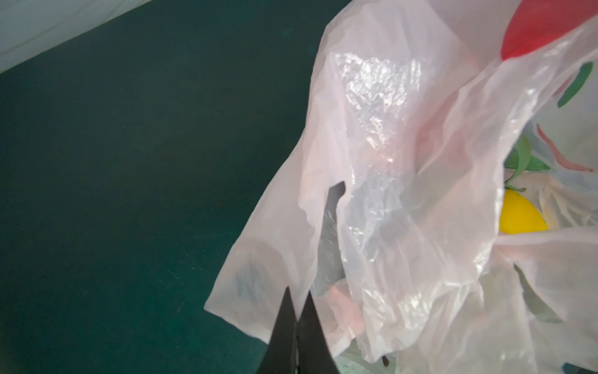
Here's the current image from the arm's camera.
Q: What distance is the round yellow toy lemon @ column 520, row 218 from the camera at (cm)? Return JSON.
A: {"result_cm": 20.5}
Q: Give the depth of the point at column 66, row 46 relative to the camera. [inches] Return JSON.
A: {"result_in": 9.5}
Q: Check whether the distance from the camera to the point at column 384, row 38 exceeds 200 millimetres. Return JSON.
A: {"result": false}
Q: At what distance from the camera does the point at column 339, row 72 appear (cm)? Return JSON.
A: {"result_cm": 10.1}
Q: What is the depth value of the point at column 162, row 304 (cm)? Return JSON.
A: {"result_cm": 20.5}
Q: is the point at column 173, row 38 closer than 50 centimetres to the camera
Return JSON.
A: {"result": true}
